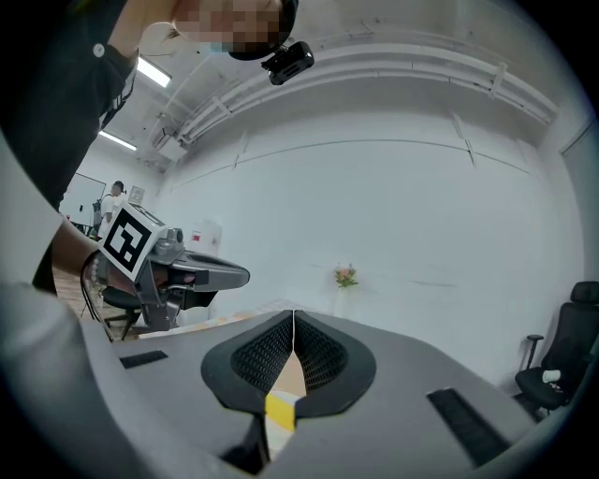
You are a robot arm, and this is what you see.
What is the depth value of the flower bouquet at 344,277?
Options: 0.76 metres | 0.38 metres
0.76 metres
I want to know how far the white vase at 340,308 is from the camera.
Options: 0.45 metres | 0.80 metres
0.80 metres
